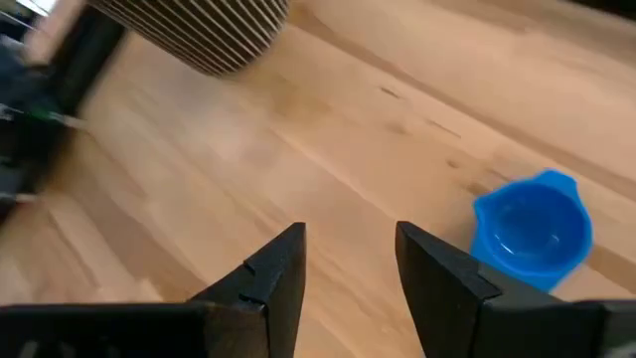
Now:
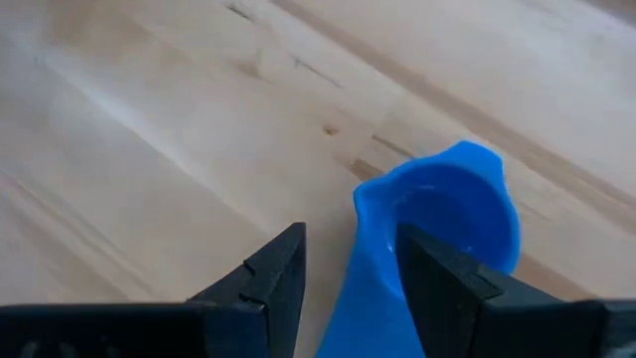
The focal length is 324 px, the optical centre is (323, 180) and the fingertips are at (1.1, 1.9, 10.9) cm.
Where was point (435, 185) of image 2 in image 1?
[529, 200]
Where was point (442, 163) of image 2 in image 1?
[532, 184]
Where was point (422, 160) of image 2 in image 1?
[518, 182]
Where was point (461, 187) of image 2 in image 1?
[549, 200]
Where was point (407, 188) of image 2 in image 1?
[509, 202]
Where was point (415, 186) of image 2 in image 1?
[514, 201]
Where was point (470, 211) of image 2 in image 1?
[557, 216]
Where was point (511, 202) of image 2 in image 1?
[587, 209]
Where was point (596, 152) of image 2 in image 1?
out of view
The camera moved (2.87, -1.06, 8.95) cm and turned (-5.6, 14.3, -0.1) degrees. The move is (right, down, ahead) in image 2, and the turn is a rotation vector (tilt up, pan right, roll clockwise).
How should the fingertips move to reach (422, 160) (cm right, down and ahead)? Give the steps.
Same point in image 1: (518, 182)
Lens distortion: small
Corrected for the turn = (518, 182) rotated by (5.6, -14.3, 0.1) degrees = (421, 152)
Shift in y = 152 - 160 = -8 px, too small to triangulate
Estimated depth ~ 12.2 cm
Right of the camera = (x - centre x) * depth / focal length = (422 - 323) * 12.2 / 324 = 3.7 cm
Down from the camera = (y - centre y) * depth / focal length = (160 - 180) * 12.2 / 324 = -0.8 cm
Offset = (right, down, depth) - fingertips = (3.7, -0.8, 12.2) - (1.1, 1.9, 10.9) = (2.6, -2.7, 1.3) cm
Would closing now pinch that exact spot? no
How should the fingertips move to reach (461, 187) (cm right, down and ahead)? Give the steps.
Same point in image 1: (549, 200)
Lens distortion: small
Corrected for the turn = (549, 200) rotated by (5.6, -14.3, 0.1) degrees = (445, 168)
Shift in y = 168 - 187 = -19 px
Pixels from centre = 168 - 180 = -12 px
Depth = (focal length * move down - pixels from centre * move ahead) / shift = (324 * (-1.06) - (-12) * 8.95) / (-19) = (-343.44 - (-107.4)) / (-19) = -236.04 / (-19) = 12.4 cm
Right of the camera = (x - centre x) * depth / focal length = (461 - 323) * 12.4 / 324 = 5.3 cm
Down from the camera = (y - centre y) * depth / focal length = (187 - 180) * 12.4 / 324 = 0.3 cm
Offset = (right, down, depth) - fingertips = (5.3, 0.3, 12.4) - (1.1, 1.9, 10.9) = (4.2, -1.6, 1.5) cm
Would closing now pinch that exact spot? no
